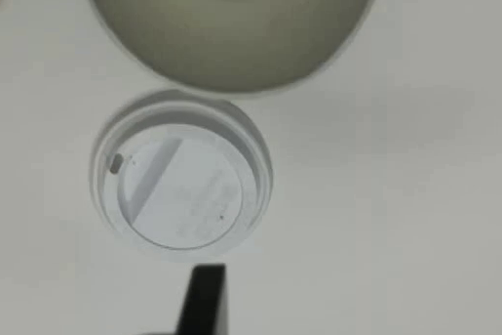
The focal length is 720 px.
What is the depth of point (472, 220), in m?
0.388
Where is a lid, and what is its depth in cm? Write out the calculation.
Pixel: (180, 160)
Edges: (94, 156), (269, 197)
Size in the image = √((269 − 94)² + (197 − 156)²) = 180 px
Real size ≈ 9.0 cm
Depth = focal length × real size ÷ size in the image = 720 × 9.0 ÷ 180 = 36.0 cm
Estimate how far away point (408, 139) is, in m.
0.363
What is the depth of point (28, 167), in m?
0.355
